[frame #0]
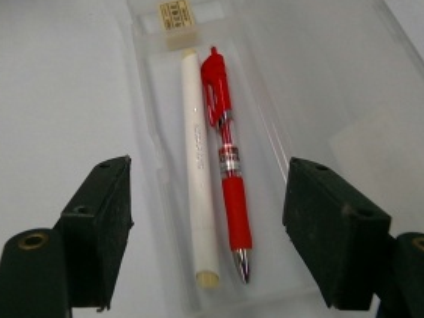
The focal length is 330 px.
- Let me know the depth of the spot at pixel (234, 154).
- Along the camera's viewing axis, the spot at pixel (234, 154) is 7.3 inches out.
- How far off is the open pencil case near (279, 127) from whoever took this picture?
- The picture puts the open pencil case near (279, 127) at a depth of 8.1 inches.
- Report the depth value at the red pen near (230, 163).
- Judging by eye, the red pen near (230, 163) is 7.2 inches from the camera.
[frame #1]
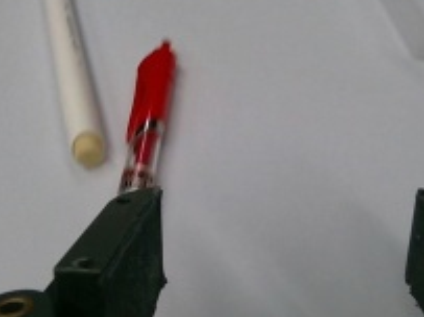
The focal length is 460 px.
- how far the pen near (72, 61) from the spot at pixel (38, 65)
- The segment joining the pen near (72, 61) and the spot at pixel (38, 65) has a length of 1.0 inches.
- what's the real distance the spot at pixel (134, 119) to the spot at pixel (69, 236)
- Taking depth into account, the spot at pixel (134, 119) and the spot at pixel (69, 236) are 2.2 inches apart.
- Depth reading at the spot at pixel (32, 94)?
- Looking through the camera, the spot at pixel (32, 94) is about 8.7 inches away.
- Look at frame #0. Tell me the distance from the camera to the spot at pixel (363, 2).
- The estimated depth of the spot at pixel (363, 2) from the camera is 9.8 inches.
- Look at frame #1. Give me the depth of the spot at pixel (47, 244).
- The spot at pixel (47, 244) has a depth from the camera of 6.5 inches.
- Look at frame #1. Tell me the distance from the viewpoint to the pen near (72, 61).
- The range from the camera to the pen near (72, 61) is 8.6 inches.
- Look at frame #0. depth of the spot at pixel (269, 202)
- The camera depth at the spot at pixel (269, 202) is 7.4 inches.
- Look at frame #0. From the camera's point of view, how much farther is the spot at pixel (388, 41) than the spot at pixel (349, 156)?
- Compared with the spot at pixel (349, 156), the spot at pixel (388, 41) is farther from the lens by 3.2 inches.
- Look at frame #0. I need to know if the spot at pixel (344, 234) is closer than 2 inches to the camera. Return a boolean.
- False
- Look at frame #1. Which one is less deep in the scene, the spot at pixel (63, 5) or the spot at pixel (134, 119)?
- Of the spot at pixel (63, 5) and the spot at pixel (134, 119), the shallower in depth is the spot at pixel (134, 119).
